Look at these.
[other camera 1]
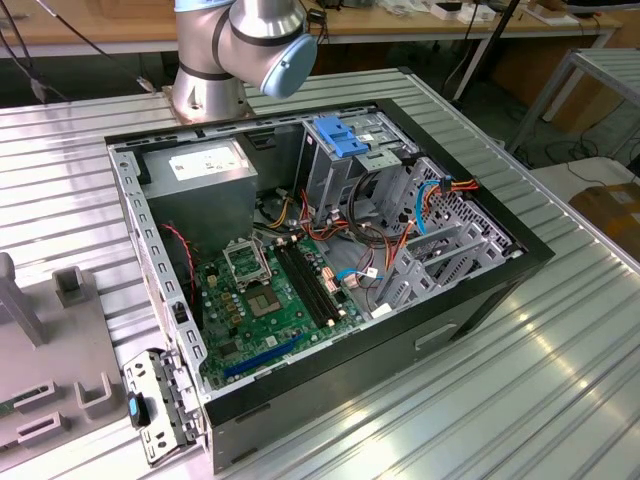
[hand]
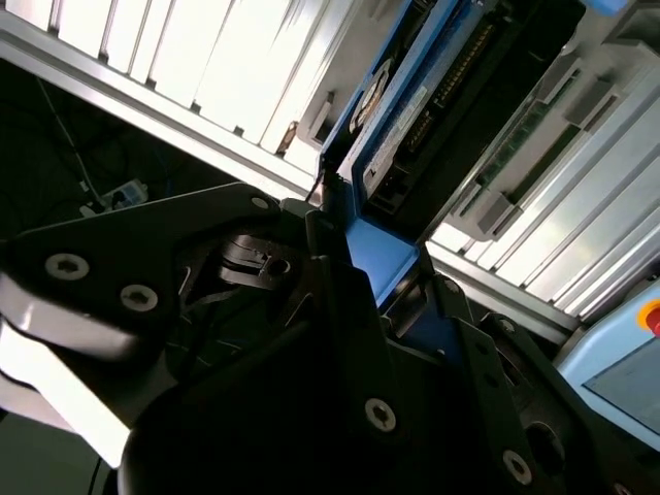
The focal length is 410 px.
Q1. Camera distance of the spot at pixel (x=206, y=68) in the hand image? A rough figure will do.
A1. 325 millimeters

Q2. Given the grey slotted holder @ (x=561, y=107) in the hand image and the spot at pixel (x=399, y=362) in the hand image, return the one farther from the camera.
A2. the grey slotted holder @ (x=561, y=107) in the hand image

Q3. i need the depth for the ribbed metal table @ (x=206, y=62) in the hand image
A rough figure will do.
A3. 323 millimeters

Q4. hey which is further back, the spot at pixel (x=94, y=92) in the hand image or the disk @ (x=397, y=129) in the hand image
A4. the spot at pixel (x=94, y=92) in the hand image

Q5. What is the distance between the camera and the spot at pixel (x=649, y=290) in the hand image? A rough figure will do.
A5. 376 millimeters

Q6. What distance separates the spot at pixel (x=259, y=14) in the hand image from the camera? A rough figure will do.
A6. 305 millimeters

